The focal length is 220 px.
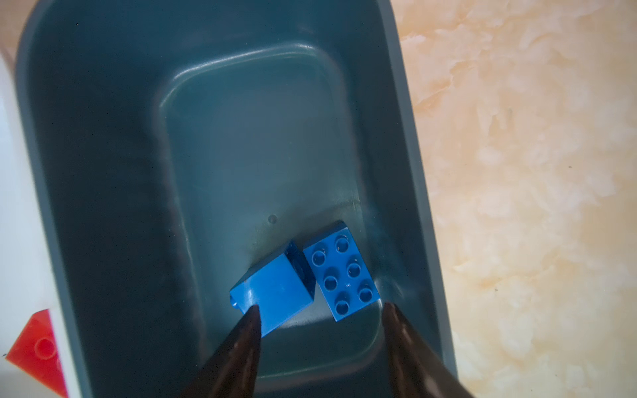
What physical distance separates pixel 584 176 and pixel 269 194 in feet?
0.734

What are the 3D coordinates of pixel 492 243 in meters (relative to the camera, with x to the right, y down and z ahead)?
(0.123, 0.036, 0.160)

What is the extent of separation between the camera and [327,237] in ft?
0.457

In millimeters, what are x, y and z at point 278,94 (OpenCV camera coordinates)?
(-30, -63, 156)

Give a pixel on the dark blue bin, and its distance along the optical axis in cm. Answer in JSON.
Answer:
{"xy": [103, 172], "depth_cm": 11.9}

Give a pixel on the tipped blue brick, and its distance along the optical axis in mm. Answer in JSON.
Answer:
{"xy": [275, 293], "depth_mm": 128}

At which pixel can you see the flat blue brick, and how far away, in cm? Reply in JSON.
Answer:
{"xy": [341, 272], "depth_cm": 13.9}

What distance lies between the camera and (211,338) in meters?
0.160

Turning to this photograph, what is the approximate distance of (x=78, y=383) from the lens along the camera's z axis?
98 millimetres

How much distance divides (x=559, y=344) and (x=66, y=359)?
293 mm

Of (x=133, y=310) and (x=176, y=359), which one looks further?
(x=176, y=359)

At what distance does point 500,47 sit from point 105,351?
28.6 cm

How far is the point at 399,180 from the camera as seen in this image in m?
0.107

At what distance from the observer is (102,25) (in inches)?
4.28

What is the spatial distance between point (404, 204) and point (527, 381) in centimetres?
17.7

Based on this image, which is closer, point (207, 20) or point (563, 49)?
point (207, 20)

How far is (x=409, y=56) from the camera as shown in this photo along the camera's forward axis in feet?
0.514

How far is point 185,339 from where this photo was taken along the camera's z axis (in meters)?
0.151

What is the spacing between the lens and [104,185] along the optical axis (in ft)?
0.390

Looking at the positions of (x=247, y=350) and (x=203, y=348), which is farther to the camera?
(x=203, y=348)
